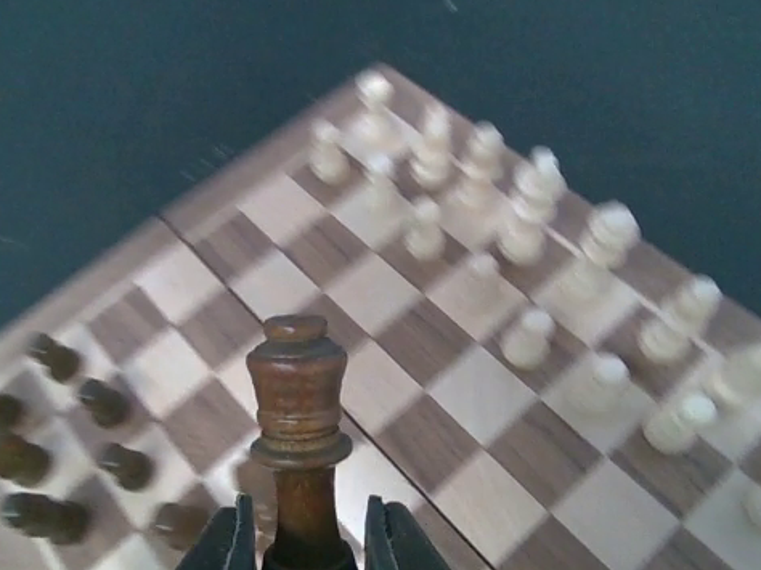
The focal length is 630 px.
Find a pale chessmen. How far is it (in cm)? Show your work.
Pixel: (673, 427)
Opposite edges: (664, 406), (697, 439)
Span in pixels = √((697 - 664)² + (439 - 406)²) = 47 px
Real span ≈ 1.5 cm
Distance from the camera = focal length × real span / span in pixels = 630 × 1.5 / 47 = 20.1 cm
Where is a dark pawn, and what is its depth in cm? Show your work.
Pixel: (48, 519)
Opposite edges: (39, 537), (49, 496)
Span in pixels = √((49 - 39)² + (537 - 496)²) = 42 px
Real span ≈ 1.4 cm
Distance from the camera = focal length × real span / span in pixels = 630 × 1.4 / 42 = 21.0 cm
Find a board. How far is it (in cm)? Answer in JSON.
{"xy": [612, 556], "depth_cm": 20.8}
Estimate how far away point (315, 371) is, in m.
0.077
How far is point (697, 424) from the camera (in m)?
0.202
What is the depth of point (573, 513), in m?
0.216
